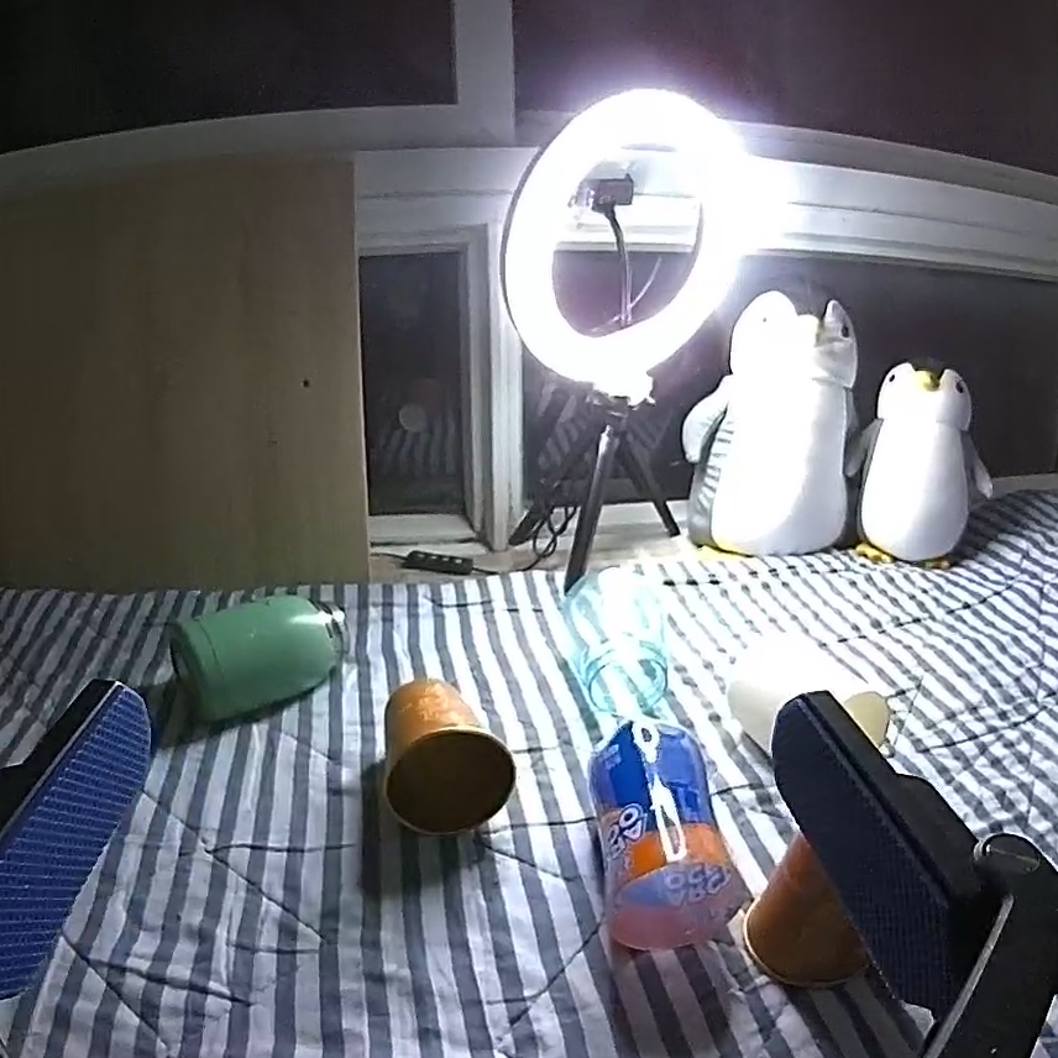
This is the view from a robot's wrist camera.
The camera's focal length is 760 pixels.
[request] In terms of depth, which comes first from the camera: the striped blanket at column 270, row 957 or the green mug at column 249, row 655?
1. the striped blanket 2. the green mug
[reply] 1
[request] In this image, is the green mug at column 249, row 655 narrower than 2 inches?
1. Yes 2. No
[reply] 2
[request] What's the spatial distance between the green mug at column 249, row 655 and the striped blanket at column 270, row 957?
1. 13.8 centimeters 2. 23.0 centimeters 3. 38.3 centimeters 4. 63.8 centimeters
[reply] 2
